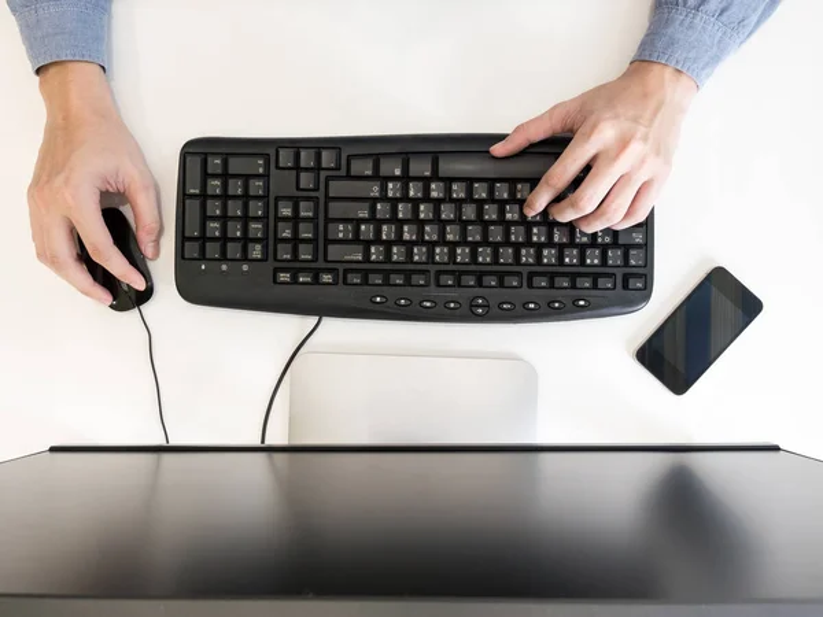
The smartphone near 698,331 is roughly 6.2cm across.
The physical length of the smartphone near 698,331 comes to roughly 12.1cm.
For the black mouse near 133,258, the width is 5.4cm.
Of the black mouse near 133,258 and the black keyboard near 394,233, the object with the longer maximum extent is the black keyboard.
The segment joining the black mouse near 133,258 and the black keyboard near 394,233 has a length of 25.2cm.
